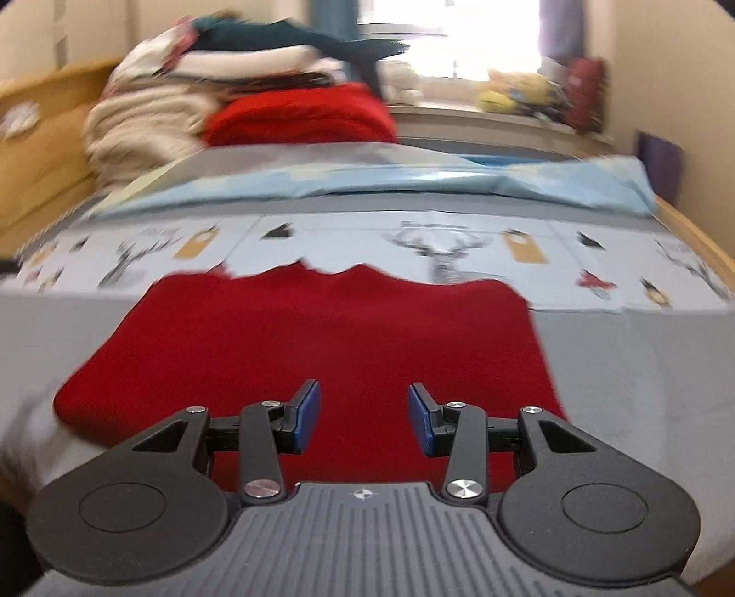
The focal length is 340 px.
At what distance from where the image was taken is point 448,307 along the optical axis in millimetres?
385

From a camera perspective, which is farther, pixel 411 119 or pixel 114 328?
pixel 411 119

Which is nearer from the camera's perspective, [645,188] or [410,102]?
[645,188]

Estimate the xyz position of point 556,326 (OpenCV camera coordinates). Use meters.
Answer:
(0.245, 0.023, 0.391)

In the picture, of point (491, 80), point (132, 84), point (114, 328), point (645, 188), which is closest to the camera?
point (114, 328)

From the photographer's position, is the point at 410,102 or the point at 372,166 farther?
the point at 410,102

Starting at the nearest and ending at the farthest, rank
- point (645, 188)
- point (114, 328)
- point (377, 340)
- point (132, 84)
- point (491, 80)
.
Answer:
point (377, 340) < point (114, 328) < point (645, 188) < point (132, 84) < point (491, 80)

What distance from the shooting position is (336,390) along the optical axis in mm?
307

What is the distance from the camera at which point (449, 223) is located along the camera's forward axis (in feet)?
2.086

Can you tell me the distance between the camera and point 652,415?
264 mm

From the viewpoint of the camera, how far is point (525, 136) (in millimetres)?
1224

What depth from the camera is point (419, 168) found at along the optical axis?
0.855 meters

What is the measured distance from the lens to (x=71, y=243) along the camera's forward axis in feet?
2.349

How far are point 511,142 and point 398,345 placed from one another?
1317 mm

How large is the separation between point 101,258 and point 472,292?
2.533 ft

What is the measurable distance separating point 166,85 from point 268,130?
0.480 m

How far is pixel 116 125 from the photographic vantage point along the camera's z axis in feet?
2.939

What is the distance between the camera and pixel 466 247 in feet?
1.832

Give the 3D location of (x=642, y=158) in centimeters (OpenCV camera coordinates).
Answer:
(109.9, -59.8, 93.1)

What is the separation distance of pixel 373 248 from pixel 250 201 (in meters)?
0.415

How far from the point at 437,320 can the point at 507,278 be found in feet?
0.590

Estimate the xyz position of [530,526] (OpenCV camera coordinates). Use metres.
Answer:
(0.028, 0.036, 0.044)

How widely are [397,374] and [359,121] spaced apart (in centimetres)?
78.1
